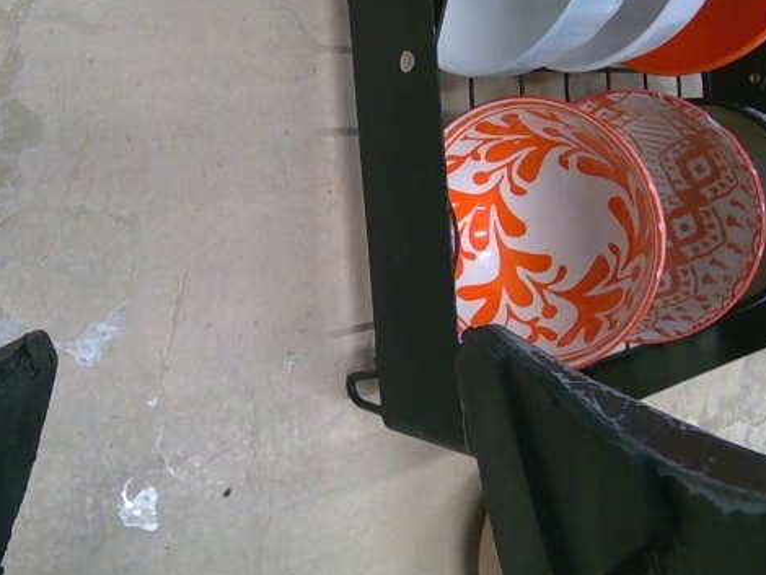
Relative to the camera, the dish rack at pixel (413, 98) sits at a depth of 26.5 cm.
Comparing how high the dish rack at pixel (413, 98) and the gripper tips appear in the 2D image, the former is higher.
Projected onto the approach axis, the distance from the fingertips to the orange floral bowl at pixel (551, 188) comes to 14.9 cm.
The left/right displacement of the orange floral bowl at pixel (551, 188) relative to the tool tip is 12.2 cm to the right.
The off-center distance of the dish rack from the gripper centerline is 4.9 cm to the right.
